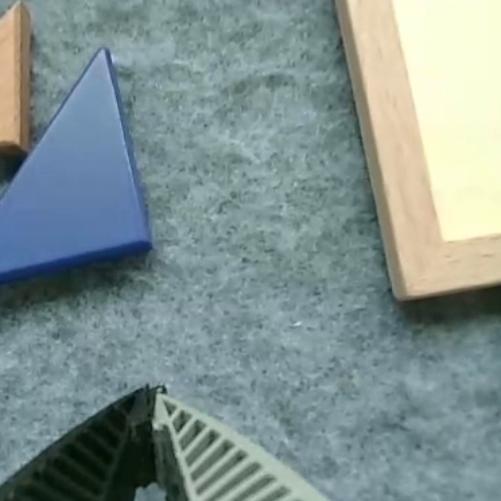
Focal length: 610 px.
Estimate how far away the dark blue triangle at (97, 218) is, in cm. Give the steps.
Actual span ~ 3.4 cm
Opposite edges: (20, 167), (146, 251)
Span in the image = sqrt((146 - 20)**2 + (251 - 167)**2) = 151 px
Depth = focal length * actual span / span in the image = 610 * 3.4 / 151 = 13.7 cm
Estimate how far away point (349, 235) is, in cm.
13.5
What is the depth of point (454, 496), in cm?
12.8
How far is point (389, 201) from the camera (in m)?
0.13
